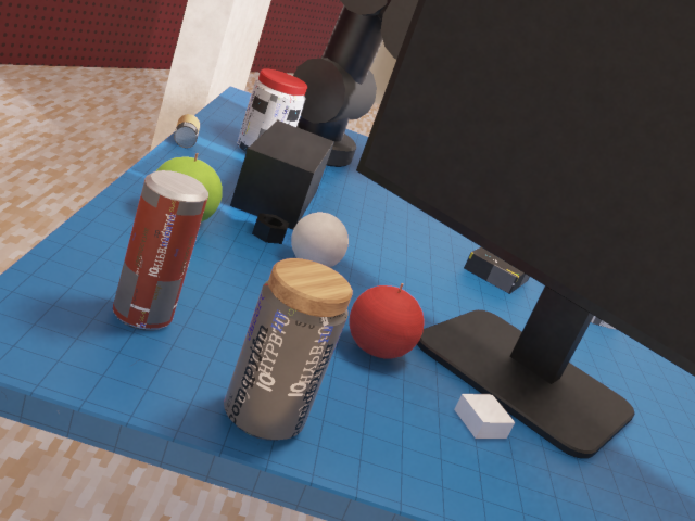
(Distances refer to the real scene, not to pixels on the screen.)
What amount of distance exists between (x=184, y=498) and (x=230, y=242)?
81.6 centimetres

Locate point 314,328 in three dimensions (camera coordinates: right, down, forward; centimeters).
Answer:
(-2.4, 4.9, 55.7)

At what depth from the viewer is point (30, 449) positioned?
1507 mm

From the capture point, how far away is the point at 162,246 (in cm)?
64.3

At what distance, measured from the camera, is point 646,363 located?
1.00 metres

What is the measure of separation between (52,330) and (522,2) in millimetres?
549

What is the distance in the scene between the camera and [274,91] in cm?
114.4

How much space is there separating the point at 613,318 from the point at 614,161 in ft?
0.52

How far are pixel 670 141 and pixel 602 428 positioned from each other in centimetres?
29.4

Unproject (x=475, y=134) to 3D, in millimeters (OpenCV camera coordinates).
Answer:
(139, -138, 836)

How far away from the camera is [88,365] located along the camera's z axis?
24.15 inches

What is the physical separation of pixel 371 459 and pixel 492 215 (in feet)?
1.07

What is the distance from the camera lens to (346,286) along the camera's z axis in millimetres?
584

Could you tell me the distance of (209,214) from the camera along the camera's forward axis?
882 mm

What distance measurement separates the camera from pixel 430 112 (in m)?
0.87

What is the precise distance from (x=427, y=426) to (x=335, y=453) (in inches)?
4.47

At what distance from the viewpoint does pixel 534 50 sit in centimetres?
78.3

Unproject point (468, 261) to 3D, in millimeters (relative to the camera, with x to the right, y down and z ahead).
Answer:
(169, 1, 1069)
